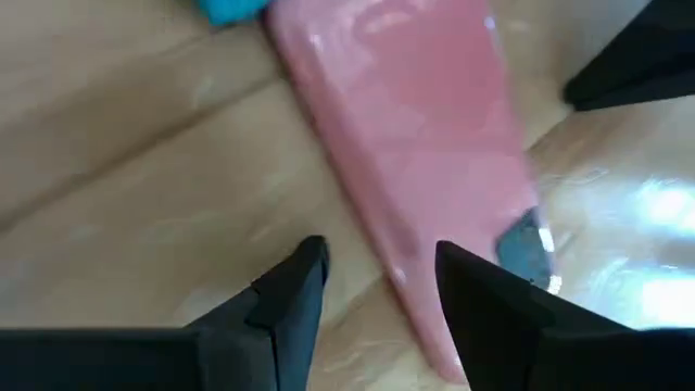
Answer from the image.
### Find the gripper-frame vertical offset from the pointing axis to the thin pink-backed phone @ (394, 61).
Up by 5.8 centimeters

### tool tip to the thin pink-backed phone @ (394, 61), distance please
Approx. 6.3 centimeters

